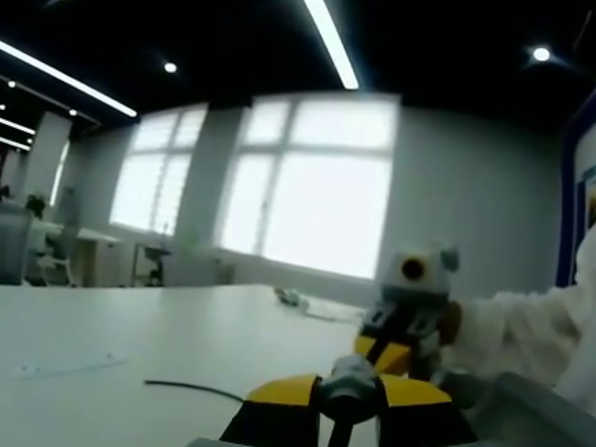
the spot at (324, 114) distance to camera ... 104.2 inches
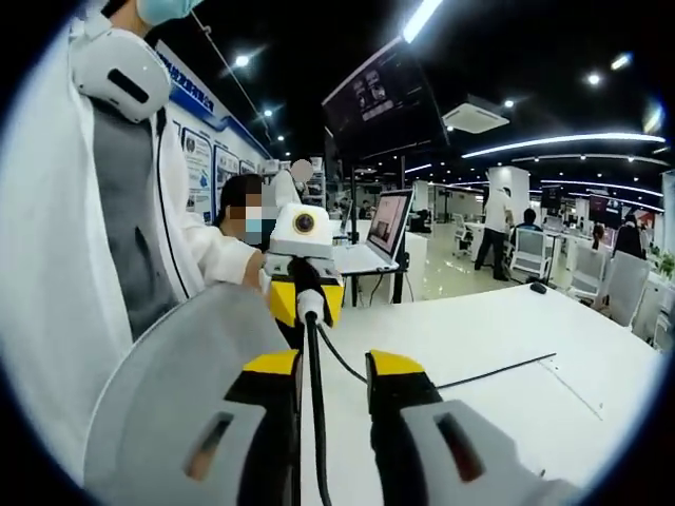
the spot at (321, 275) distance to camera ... 9.0 inches
